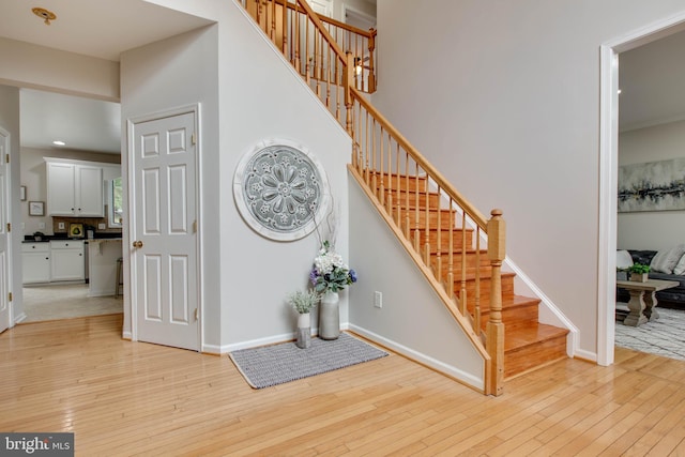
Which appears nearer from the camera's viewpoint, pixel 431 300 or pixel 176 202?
pixel 431 300

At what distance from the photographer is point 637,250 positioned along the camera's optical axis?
221 inches

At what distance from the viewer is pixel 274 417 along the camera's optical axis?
6.46 ft

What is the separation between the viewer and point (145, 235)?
3.23 m

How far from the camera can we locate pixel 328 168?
3.49m

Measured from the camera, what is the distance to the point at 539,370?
2572 millimetres

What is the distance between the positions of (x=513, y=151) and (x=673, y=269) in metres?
3.61

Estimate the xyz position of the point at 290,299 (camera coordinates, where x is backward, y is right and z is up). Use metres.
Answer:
(-3.19, -0.48, -0.65)

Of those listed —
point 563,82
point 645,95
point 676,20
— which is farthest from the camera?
point 645,95

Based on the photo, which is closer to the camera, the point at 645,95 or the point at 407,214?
the point at 407,214

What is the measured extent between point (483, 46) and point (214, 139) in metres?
2.77

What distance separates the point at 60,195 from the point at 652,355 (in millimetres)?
9393

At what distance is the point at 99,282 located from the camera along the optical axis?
5.43m

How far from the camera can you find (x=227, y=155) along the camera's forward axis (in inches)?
116

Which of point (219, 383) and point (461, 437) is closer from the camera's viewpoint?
point (461, 437)

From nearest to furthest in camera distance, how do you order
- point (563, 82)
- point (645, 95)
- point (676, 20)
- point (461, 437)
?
point (461, 437), point (676, 20), point (563, 82), point (645, 95)

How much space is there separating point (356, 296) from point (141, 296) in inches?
80.1

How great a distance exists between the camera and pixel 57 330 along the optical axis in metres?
3.63

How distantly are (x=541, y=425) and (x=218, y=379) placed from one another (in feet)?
6.69

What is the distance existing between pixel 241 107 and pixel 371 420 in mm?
2594

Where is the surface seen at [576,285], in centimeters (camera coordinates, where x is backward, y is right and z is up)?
(-279, 188, -46)

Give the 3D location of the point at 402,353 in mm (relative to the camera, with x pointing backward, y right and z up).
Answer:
(-2838, 494, -1022)

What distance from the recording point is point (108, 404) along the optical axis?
2131 millimetres
